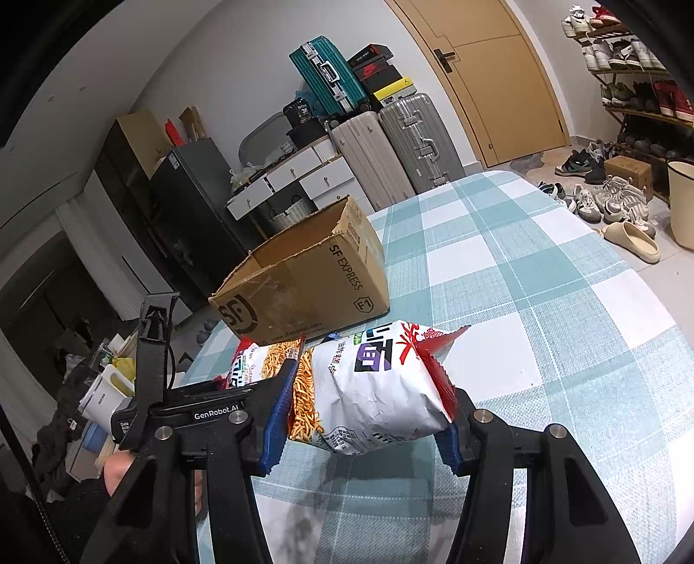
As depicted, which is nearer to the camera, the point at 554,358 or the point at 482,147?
the point at 554,358

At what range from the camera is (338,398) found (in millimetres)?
92

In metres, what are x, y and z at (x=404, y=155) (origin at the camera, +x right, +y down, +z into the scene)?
(0.272, -0.874, 1.425)

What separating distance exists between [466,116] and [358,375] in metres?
2.200

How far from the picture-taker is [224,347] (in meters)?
0.440

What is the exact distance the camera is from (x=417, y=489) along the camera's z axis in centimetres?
12.8

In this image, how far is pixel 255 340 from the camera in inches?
12.44

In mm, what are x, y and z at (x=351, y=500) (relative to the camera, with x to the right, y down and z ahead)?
(-6, 132, 139)

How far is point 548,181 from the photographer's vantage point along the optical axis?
1.152 meters

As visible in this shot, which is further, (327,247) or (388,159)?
(388,159)

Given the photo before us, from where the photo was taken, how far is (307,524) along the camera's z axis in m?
0.134

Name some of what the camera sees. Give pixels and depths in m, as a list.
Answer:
- box (304,282): 0.257 m

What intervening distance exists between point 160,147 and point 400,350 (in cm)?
292.4

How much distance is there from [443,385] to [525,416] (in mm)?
91

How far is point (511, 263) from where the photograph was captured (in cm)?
23.4

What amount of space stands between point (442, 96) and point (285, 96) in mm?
1222

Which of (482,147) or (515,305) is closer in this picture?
(515,305)

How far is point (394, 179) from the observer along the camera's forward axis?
154.0 centimetres
